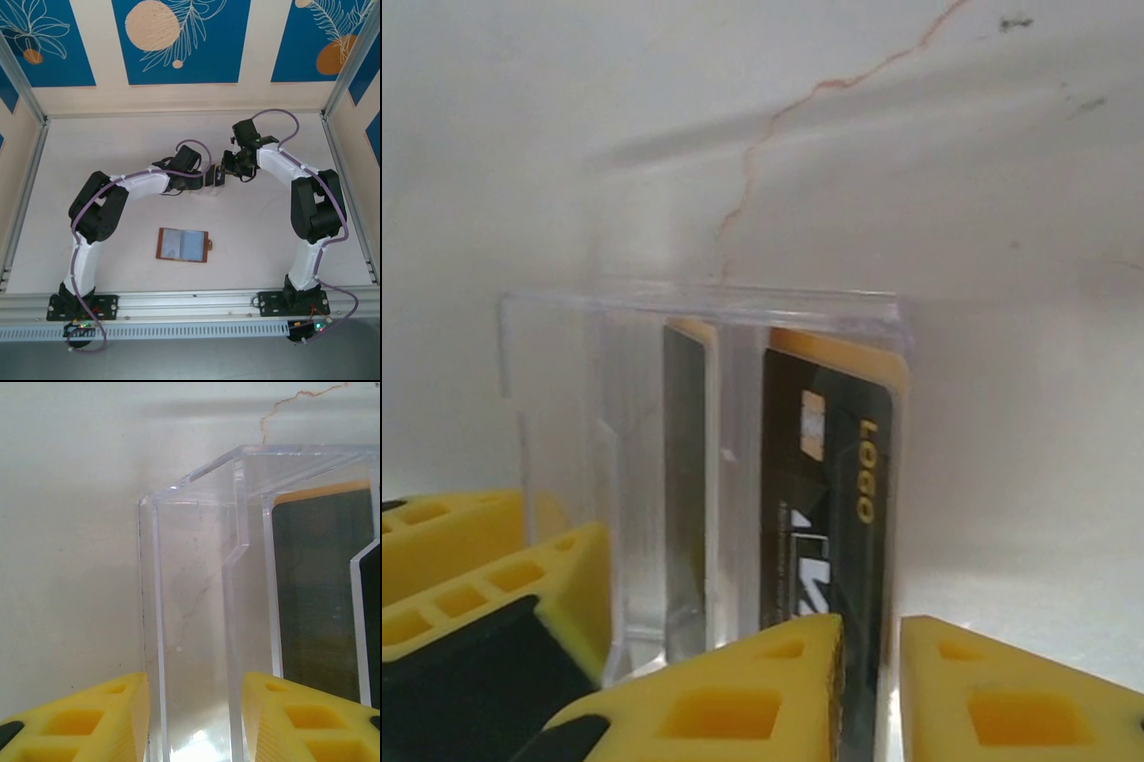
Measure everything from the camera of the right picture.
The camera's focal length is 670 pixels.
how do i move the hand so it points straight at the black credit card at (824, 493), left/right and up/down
left 0.3 inches and up 0.3 inches
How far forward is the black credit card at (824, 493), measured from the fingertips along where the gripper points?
1.0 inches
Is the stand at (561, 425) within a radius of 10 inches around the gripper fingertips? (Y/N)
Y
